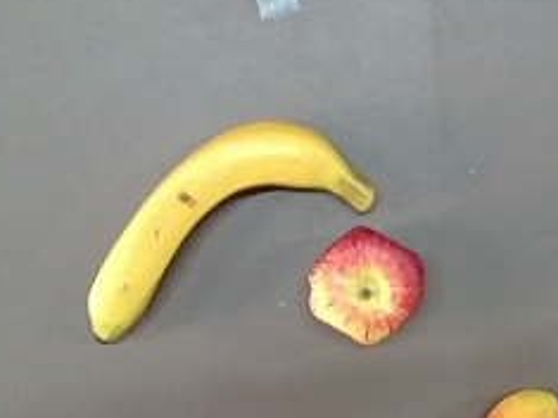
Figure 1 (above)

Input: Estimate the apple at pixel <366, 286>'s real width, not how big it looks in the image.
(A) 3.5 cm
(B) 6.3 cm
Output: (B) 6.3 cm
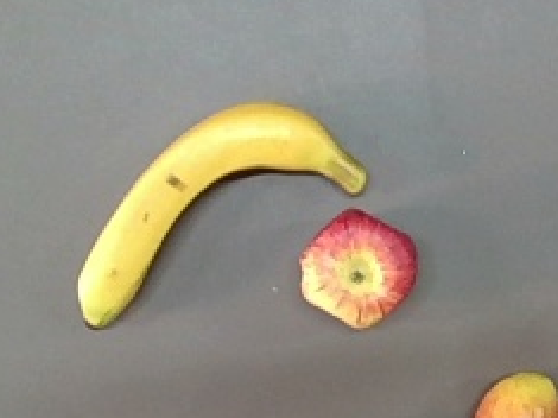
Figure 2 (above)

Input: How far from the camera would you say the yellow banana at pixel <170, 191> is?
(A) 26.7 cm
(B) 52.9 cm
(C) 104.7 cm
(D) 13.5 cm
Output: (B) 52.9 cm
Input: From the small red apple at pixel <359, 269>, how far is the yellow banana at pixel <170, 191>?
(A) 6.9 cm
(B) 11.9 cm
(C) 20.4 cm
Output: (B) 11.9 cm
